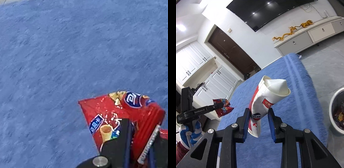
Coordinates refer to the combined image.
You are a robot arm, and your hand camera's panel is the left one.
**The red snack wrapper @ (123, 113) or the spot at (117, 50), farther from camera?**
The spot at (117, 50)

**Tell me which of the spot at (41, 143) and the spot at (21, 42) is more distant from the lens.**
The spot at (21, 42)

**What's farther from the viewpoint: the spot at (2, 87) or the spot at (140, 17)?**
The spot at (140, 17)

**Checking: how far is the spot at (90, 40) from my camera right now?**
0.356 m

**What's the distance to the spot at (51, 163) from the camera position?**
0.241 m

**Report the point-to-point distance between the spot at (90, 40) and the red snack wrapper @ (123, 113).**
0.251 m

